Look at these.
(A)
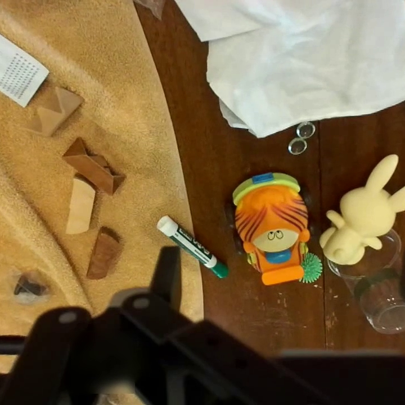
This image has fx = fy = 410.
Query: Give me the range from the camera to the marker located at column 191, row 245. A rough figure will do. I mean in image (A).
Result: approximately 49 centimeters
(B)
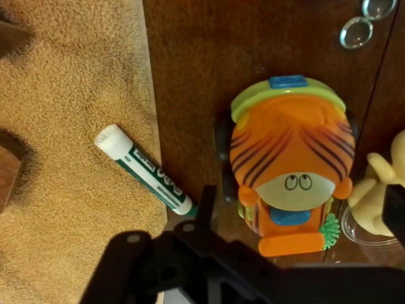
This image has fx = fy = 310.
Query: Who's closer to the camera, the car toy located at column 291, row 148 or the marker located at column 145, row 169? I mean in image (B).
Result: the car toy
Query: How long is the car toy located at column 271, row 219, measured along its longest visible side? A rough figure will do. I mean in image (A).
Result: approximately 13 centimeters
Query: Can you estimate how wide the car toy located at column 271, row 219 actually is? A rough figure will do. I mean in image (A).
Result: approximately 7 centimeters
